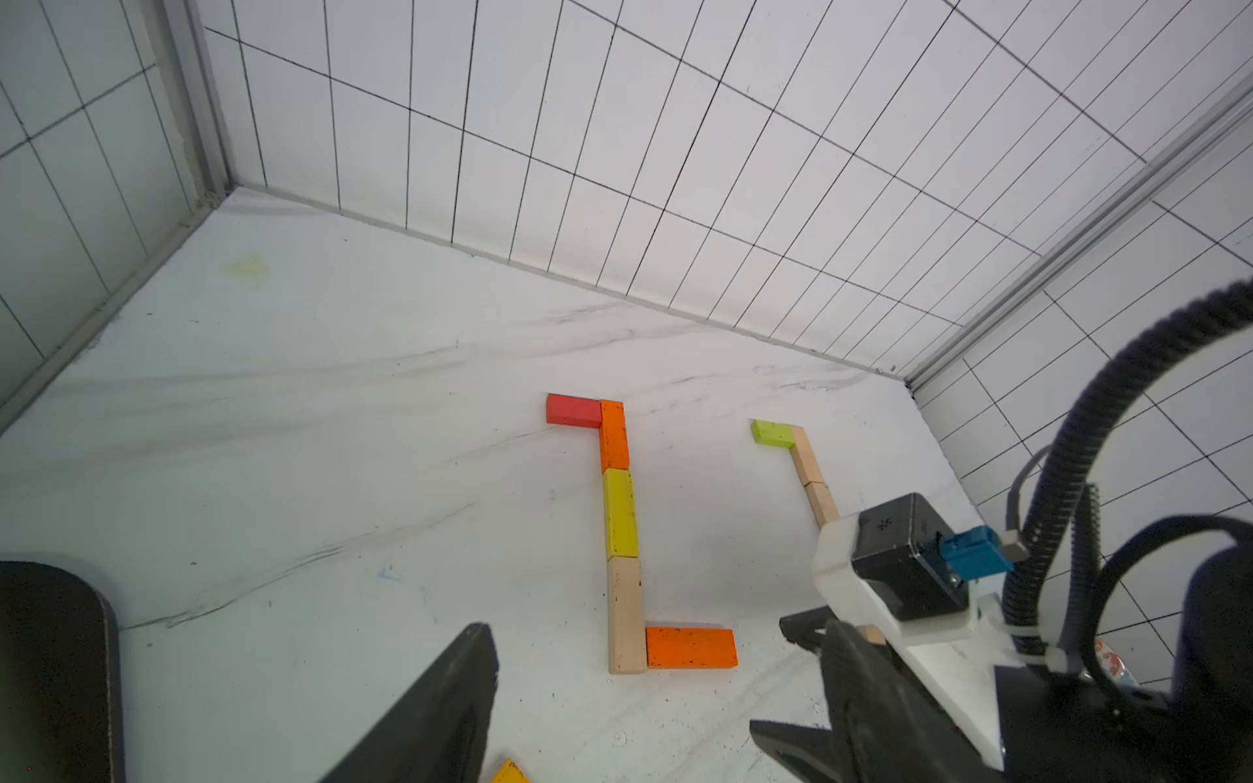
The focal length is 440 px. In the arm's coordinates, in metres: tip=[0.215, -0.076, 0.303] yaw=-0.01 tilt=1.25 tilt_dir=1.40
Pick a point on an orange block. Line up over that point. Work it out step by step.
Orange block: at (680, 648)
Going straight down, the gripper lands at: (459, 764)
Offset right in the picture: about 0.164 m
Offset up in the picture: about 0.080 m
Picture right, in the arm's axes = (cos(yaw), sin(yaw)) = (cos(-0.01), sin(-0.01)) = (1.000, -0.010)
Picture up, in the arm's axes = (-sin(yaw), cos(yaw)) = (0.010, 1.000)
Move = offset right * picture right + offset up * picture up = 0.164 * (1.000, -0.010) + 0.080 * (0.010, 1.000) = (0.165, 0.078) m
New position = tip + move = (0.215, -0.076) + (0.165, 0.078) = (0.380, 0.002) m
Length of the move = sqrt(0.165^2 + 0.078^2) = 0.183 m
Lined up already (within 0.02 m)? 0.183 >= 0.02, so no
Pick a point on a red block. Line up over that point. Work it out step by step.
Red block: at (572, 412)
Going straight down, the gripper lands at: (459, 764)
Offset right in the picture: about 0.038 m
Offset up in the picture: about 0.285 m
Picture right, in the arm's axes = (cos(yaw), sin(yaw)) = (cos(-0.01), sin(-0.01)) = (1.000, -0.010)
Picture up, in the arm's axes = (-sin(yaw), cos(yaw)) = (0.010, 1.000)
Move = offset right * picture right + offset up * picture up = 0.038 * (1.000, -0.010) + 0.285 * (0.010, 1.000) = (0.041, 0.285) m
New position = tip + move = (0.215, -0.076) + (0.041, 0.285) = (0.256, 0.209) m
Length of the move = sqrt(0.041^2 + 0.285^2) = 0.288 m
Lined up already (within 0.02 m)? 0.288 >= 0.02, so no
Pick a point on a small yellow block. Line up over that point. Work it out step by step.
Small yellow block: at (620, 491)
Going straight down, the gripper lands at: (459, 764)
Offset right in the picture: about 0.099 m
Offset up in the picture: about 0.208 m
Picture right, in the arm's axes = (cos(yaw), sin(yaw)) = (cos(-0.01), sin(-0.01)) = (1.000, -0.010)
Picture up, in the arm's axes = (-sin(yaw), cos(yaw)) = (0.010, 1.000)
Move = offset right * picture right + offset up * picture up = 0.099 * (1.000, -0.010) + 0.208 * (0.010, 1.000) = (0.101, 0.207) m
New position = tip + move = (0.215, -0.076) + (0.101, 0.207) = (0.316, 0.131) m
Length of the move = sqrt(0.101^2 + 0.207^2) = 0.230 m
Lined up already (within 0.02 m)? 0.230 >= 0.02, so no
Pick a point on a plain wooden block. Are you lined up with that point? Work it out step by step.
Plain wooden block: at (628, 643)
Going straight down, the gripper lands at: (459, 764)
Offset right in the picture: about 0.114 m
Offset up in the picture: about 0.077 m
Picture right, in the arm's axes = (cos(yaw), sin(yaw)) = (cos(-0.01), sin(-0.01)) = (1.000, -0.010)
Picture up, in the arm's axes = (-sin(yaw), cos(yaw)) = (0.010, 1.000)
Move = offset right * picture right + offset up * picture up = 0.114 * (1.000, -0.010) + 0.077 * (0.010, 1.000) = (0.115, 0.076) m
New position = tip + move = (0.215, -0.076) + (0.115, 0.076) = (0.330, 0.000) m
Length of the move = sqrt(0.115^2 + 0.076^2) = 0.138 m
Lined up (within 0.02 m)? 0.138 >= 0.02, so no
